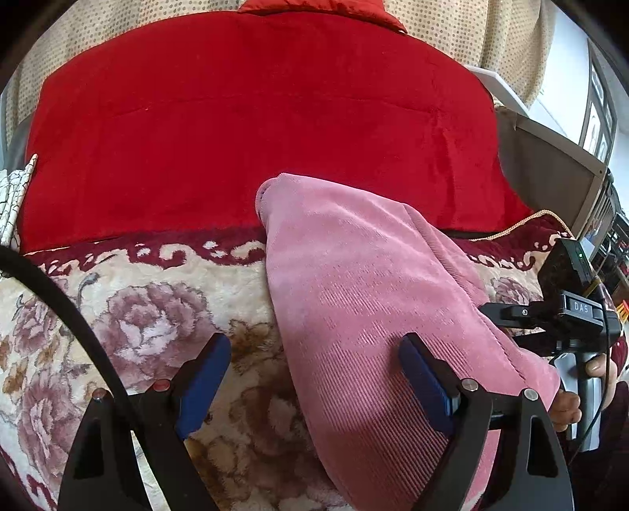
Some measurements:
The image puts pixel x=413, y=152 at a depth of 16.2 inches.
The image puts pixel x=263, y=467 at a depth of 5.0 inches.
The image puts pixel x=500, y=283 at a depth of 12.8 inches.
